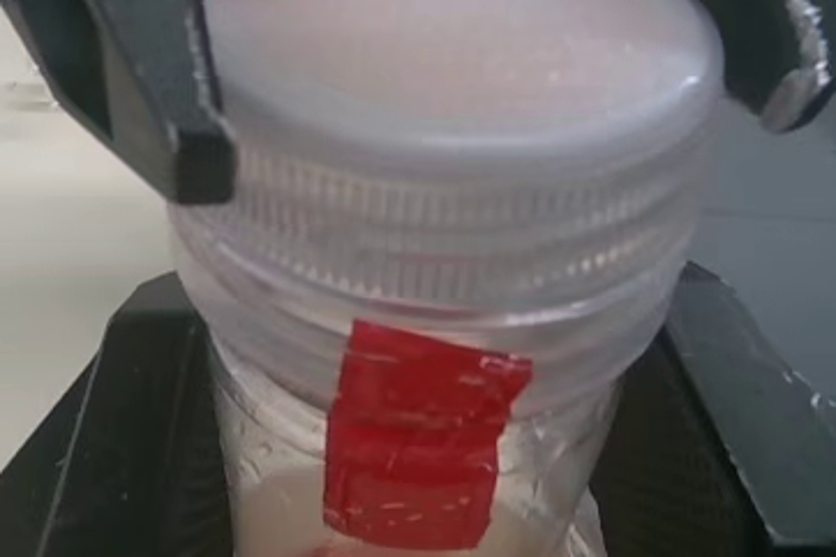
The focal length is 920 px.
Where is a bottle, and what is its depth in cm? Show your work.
Pixel: (370, 442)
Edges: (194, 302), (641, 353)
Size in the image = √((641 - 194)² + (353 - 302)²) = 450 px
Real size ≈ 3.0 cm
Depth = focal length × real size / size in the image = 920 × 3.0 / 450 = 6.1 cm
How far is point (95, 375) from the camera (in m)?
0.066
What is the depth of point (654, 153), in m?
0.051
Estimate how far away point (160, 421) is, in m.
0.062
